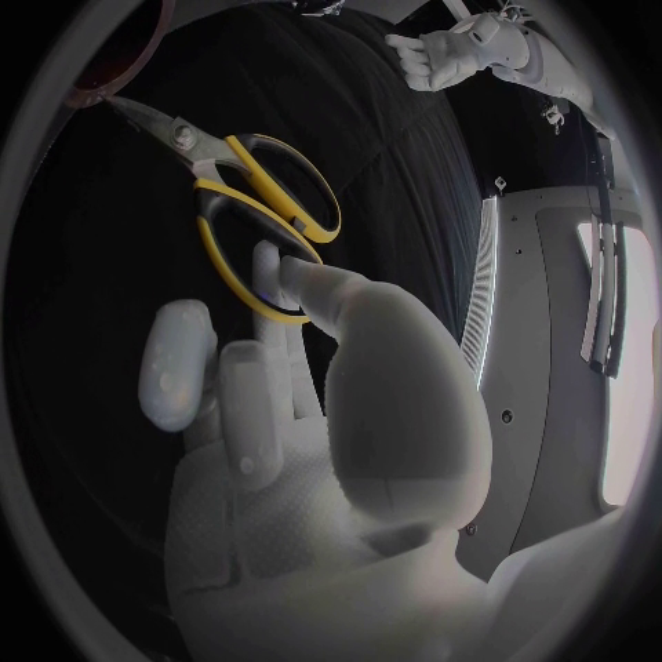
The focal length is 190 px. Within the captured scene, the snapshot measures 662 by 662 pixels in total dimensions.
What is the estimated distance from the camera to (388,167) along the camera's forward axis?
71.9 cm

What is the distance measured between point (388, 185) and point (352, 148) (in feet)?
0.745

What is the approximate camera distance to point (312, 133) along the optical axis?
0.493 meters

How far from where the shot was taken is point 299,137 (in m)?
0.470

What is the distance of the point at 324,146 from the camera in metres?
0.527

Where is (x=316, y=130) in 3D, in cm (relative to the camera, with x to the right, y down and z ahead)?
(-3.2, -55.8, 50.1)

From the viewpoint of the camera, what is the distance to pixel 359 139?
1.999 feet

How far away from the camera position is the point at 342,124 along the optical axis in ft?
1.829

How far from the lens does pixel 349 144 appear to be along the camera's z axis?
1.921 feet

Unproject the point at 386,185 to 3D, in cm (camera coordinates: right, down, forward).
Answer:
(27.8, -53.0, 72.0)

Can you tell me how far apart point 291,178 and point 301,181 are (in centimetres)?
3.3

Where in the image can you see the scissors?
(255, 207)

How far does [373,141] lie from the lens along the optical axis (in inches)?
25.71
